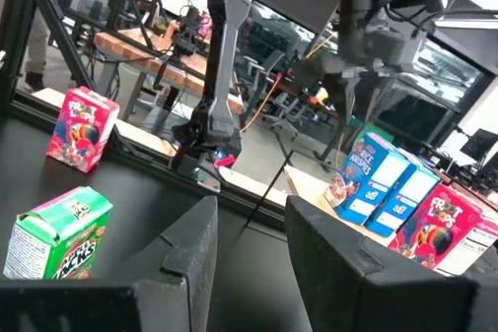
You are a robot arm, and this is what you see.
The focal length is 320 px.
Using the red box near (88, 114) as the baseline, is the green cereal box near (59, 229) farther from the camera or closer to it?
closer
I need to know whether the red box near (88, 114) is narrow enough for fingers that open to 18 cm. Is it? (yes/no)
yes
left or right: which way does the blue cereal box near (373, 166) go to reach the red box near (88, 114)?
left
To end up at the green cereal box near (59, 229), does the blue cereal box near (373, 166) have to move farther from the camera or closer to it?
closer
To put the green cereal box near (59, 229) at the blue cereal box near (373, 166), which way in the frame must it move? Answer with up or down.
up
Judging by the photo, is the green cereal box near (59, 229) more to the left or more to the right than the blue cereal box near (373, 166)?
left
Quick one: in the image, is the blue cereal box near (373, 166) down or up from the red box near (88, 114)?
down
